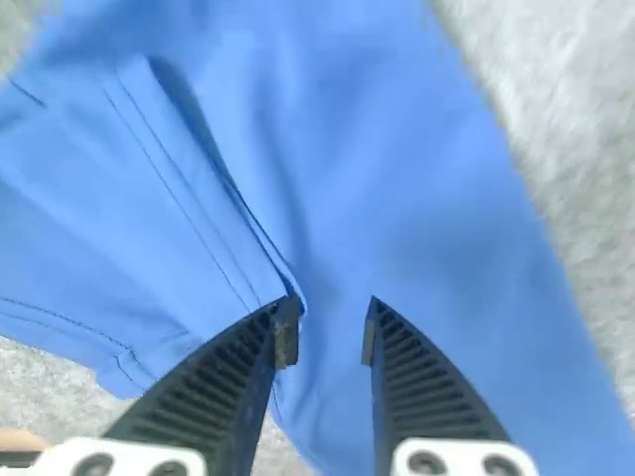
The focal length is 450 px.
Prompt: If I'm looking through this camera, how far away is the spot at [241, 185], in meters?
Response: about 0.169 meters

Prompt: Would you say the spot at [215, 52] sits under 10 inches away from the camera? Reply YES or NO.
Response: YES

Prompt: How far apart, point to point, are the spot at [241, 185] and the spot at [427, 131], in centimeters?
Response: about 7.1 centimeters

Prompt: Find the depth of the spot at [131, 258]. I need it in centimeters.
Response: about 18.3 centimeters

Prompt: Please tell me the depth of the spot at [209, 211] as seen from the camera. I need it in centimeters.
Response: about 17.3 centimeters

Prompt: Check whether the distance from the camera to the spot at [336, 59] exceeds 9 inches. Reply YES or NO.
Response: NO

